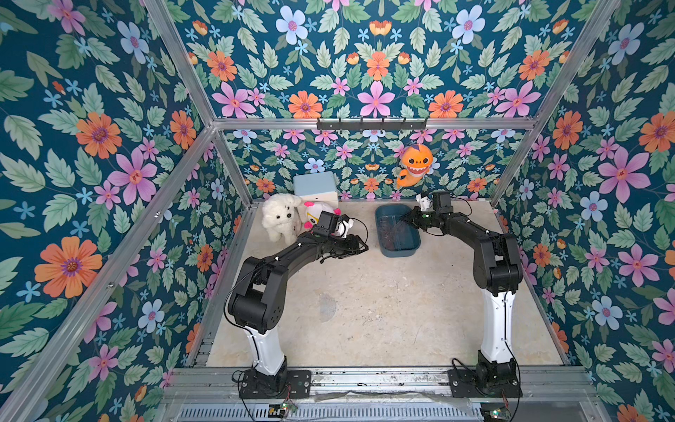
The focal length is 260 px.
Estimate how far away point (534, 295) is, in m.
0.982
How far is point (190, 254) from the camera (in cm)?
87.4
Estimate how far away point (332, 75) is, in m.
0.835
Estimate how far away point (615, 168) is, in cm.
68.5
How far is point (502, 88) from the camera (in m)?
0.873
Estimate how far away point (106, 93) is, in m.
0.578
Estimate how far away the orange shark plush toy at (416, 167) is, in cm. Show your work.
Real size ~ 10.1 cm
Endpoints: (403, 165), (428, 169)
Apparent size = sqrt((428 - 403)**2 + (169 - 165)**2) = 25 px
Depth = focal length * real size / apparent size = 260 * 10.1 / 25 = 105.0 cm
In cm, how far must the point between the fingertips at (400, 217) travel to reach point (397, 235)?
8.5
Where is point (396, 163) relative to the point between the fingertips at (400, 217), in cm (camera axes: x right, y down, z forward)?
-0.6, -23.6, 6.1
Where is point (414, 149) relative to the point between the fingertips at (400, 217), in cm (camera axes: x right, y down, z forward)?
4.0, -25.9, -7.3
